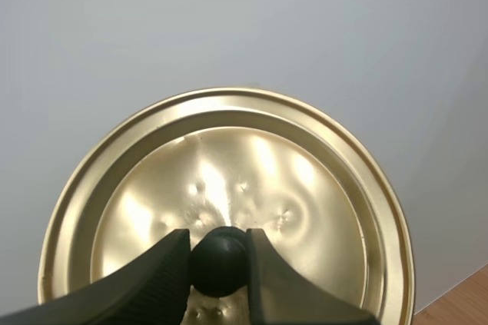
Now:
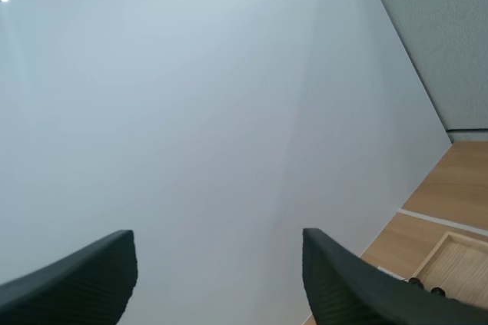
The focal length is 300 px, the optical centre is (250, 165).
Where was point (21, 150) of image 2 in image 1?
[72, 88]
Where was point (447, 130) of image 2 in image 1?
out of view
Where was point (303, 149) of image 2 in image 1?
[454, 133]
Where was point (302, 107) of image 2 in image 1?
[475, 71]
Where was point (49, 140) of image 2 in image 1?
[113, 78]
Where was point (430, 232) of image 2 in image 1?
out of view
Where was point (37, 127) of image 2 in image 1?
[96, 55]
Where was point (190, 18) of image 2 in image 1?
out of view
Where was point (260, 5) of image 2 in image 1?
out of view
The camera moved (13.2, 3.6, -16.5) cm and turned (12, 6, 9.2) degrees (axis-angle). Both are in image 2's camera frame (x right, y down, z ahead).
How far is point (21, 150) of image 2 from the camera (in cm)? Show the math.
Match in image 1: (72, 88)
Lens distortion: small
With the camera's turn undone = (72, 88) rotated by (-12, -6, -9.2) degrees = (26, 182)
Shift in y = 182 - 150 = 32 px
Pixels from centre = 182 - 165 = 17 px
Depth = (focal length × move down - pixels from centre × move ahead) / shift = (300 × 3.6 - 17 × (-16.5)) / 32 = (1080 - (-280.5)) / 32 = 1360.5 / 32 = 42.5 cm
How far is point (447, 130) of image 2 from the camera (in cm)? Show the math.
Match in image 1: out of view, so can't triangulate
Depth ≈ 81.1 cm
